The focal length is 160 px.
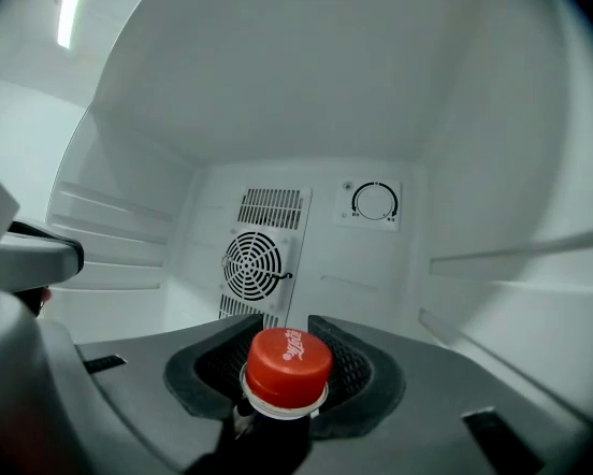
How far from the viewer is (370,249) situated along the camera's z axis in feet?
0.913

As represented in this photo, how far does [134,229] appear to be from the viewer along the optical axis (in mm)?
333

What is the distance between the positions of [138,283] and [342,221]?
1.878ft

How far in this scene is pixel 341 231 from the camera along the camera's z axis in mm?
299

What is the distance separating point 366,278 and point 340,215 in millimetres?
125

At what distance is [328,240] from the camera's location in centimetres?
30.4

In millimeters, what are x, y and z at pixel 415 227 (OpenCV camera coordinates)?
(210, -17, 258)

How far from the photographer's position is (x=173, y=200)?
1.401ft

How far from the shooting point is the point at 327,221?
31.1cm

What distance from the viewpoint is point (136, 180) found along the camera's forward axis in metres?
0.316

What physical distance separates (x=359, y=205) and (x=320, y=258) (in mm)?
122

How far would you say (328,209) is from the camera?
314 mm

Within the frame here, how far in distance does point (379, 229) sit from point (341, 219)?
72 millimetres

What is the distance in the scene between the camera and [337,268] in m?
0.290

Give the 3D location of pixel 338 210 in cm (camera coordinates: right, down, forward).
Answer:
(8.1, -5.2, 30.7)

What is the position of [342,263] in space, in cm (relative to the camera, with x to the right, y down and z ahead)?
(8.2, 4.7, 28.9)
